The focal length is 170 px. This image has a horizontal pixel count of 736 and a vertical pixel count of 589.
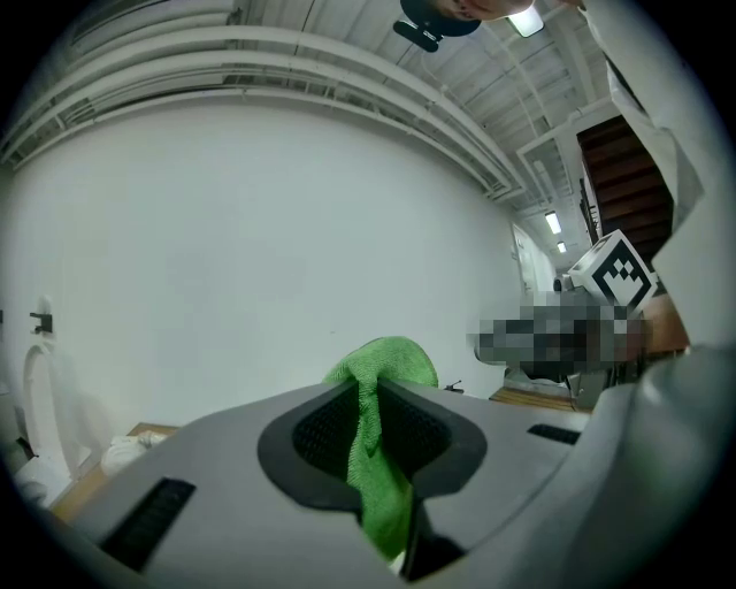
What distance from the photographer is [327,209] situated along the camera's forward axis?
2.809ft

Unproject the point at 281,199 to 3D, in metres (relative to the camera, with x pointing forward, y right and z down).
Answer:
(0.749, -0.431, -0.472)

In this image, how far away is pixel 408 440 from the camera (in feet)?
0.253

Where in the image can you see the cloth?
[386, 460]

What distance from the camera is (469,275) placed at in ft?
4.516

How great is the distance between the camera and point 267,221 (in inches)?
28.05

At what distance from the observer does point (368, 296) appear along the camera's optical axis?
905mm

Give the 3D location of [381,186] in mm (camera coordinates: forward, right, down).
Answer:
(1045, 88, -715)

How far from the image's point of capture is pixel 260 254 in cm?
68.6

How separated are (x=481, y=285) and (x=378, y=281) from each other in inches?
44.10

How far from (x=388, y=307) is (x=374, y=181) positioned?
32.59 inches

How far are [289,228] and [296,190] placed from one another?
9.05 inches

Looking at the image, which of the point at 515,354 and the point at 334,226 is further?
the point at 334,226

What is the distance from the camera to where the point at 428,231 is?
1193mm

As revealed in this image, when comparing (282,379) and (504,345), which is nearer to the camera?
(504,345)

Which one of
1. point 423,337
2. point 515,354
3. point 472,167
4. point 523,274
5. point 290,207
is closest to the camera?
point 515,354

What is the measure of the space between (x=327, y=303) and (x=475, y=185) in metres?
2.280

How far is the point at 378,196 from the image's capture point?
1.027 metres
